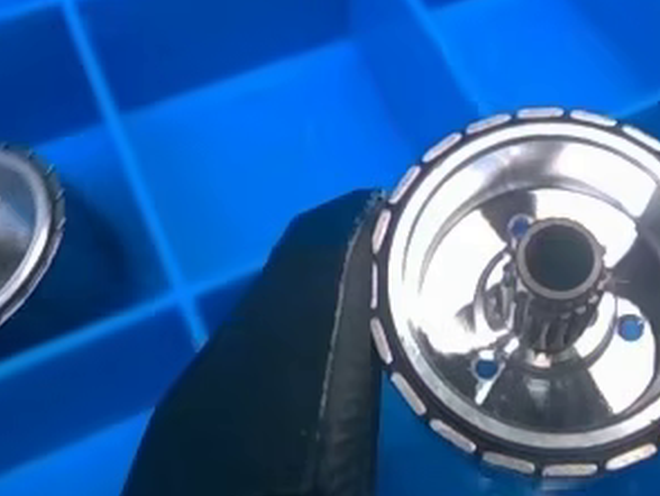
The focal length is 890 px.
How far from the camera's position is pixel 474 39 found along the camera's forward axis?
181mm

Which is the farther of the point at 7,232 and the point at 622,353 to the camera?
the point at 7,232

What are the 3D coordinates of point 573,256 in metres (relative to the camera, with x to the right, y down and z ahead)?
(0.025, 0.001, 0.090)

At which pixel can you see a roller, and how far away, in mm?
(560, 292), 88 mm

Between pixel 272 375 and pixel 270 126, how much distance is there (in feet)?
0.339

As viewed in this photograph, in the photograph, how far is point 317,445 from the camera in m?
0.068

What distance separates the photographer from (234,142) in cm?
17.1

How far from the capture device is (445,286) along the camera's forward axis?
0.097 meters

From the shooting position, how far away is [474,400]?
9.2 centimetres

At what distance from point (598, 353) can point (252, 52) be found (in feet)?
0.342

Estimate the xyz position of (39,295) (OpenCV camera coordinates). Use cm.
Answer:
(-4.2, 0.7, 13.8)

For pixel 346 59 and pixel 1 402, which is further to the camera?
pixel 346 59

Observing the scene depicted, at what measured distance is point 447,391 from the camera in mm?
92

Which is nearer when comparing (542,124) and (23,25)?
(542,124)

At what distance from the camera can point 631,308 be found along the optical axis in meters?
0.093

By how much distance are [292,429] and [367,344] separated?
2.4 cm

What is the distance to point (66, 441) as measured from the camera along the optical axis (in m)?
0.144
